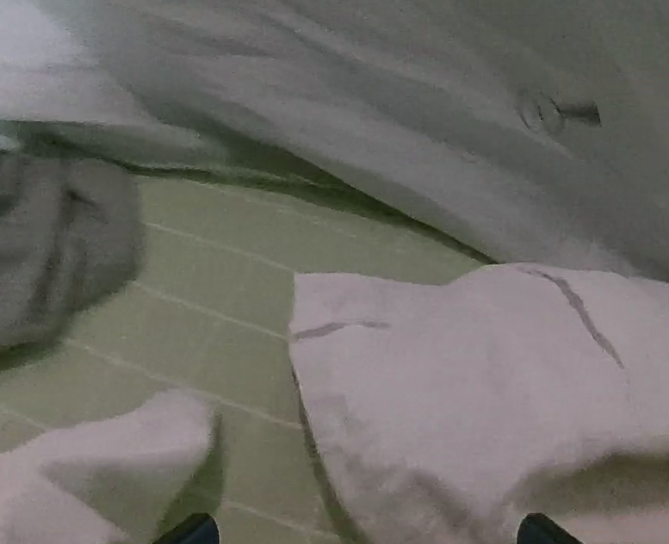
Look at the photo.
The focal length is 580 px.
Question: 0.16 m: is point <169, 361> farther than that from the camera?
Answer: yes

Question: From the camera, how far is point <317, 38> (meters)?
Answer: 0.316 m

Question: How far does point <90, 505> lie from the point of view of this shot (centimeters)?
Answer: 19.4 cm

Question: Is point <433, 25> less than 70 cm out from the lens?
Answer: yes

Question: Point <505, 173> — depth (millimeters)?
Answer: 341 mm

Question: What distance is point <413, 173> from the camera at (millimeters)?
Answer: 342 mm

